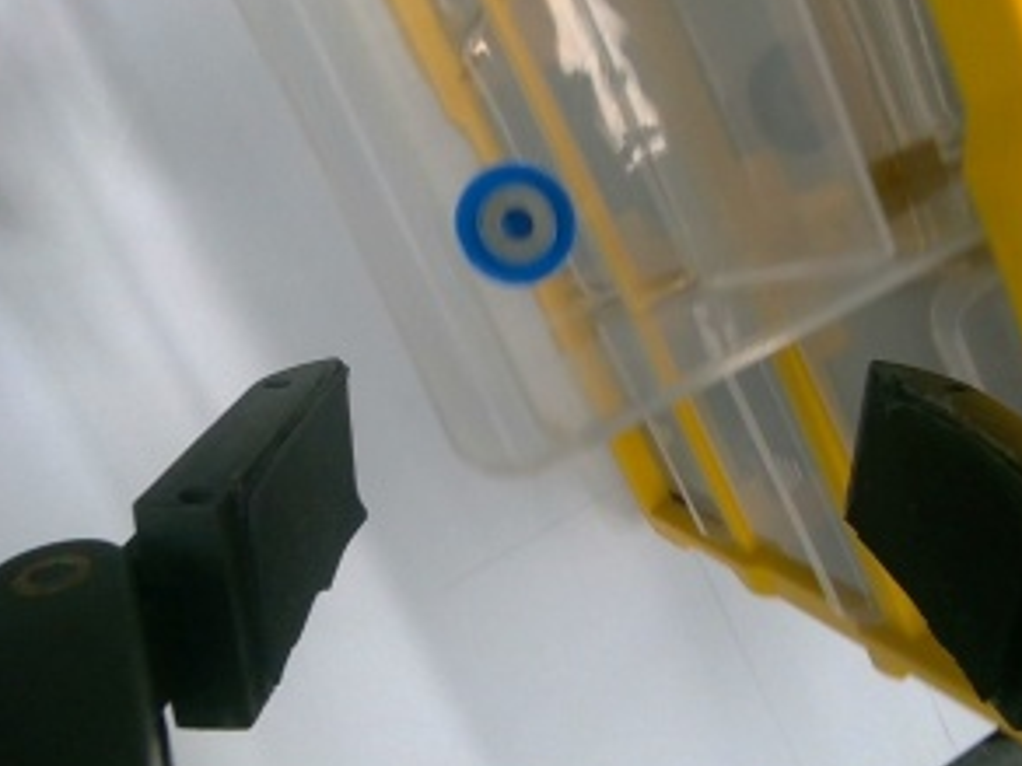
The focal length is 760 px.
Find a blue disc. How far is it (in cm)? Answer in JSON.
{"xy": [512, 211], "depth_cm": 17.8}
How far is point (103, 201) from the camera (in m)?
0.356
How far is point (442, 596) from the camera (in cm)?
41.0
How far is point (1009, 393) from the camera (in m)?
0.134
